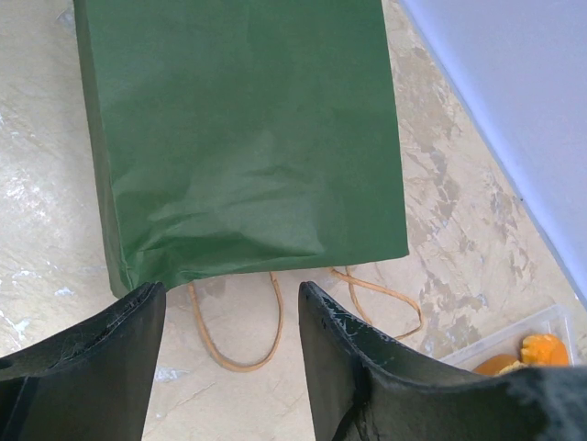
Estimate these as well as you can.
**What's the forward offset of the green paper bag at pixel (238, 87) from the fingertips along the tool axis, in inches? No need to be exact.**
To be level with the green paper bag at pixel (238, 87), the gripper must still advance 6 in.

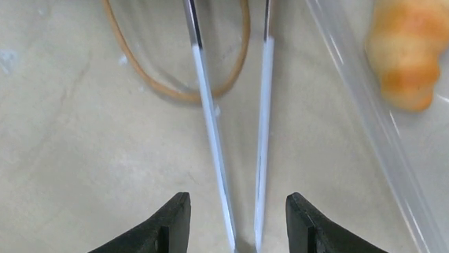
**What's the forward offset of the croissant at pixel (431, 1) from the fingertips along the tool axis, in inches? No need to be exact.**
To be level with the croissant at pixel (431, 1), the gripper must still advance 3 in.

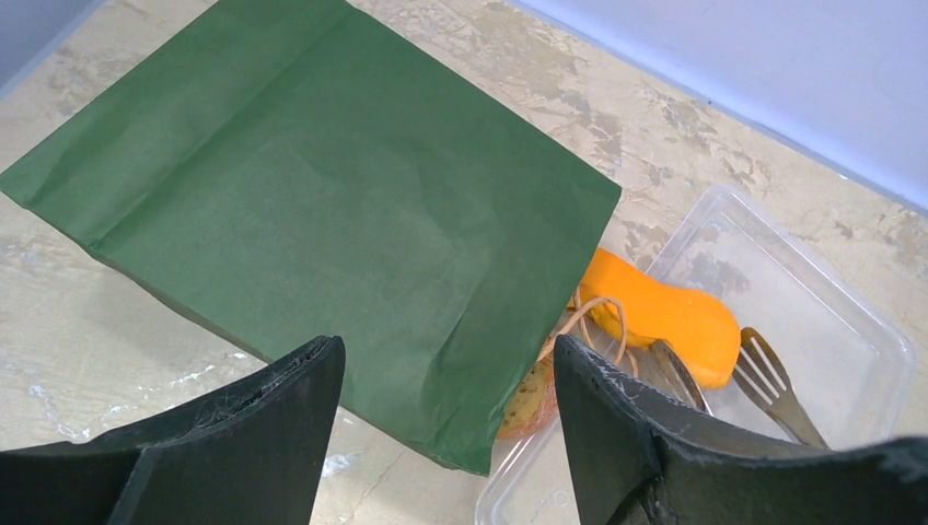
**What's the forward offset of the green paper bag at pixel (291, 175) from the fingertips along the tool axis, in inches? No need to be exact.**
To be level with the green paper bag at pixel (291, 175), the gripper must still advance 5 in.

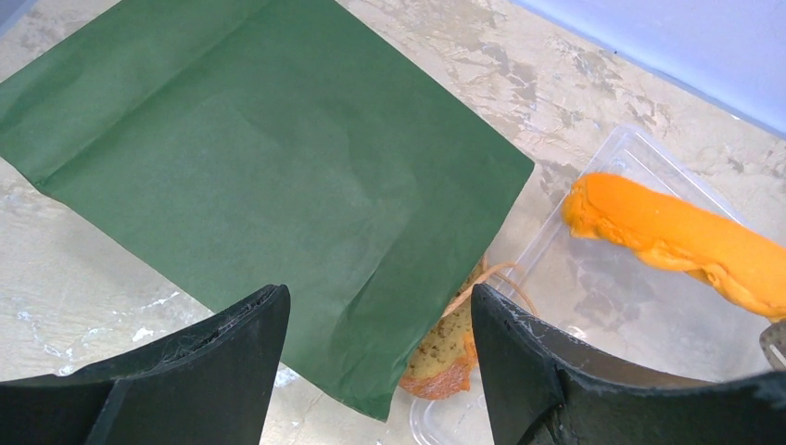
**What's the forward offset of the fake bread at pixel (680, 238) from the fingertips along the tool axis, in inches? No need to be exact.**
To be level with the fake bread at pixel (680, 238), the gripper must still advance 4 in.

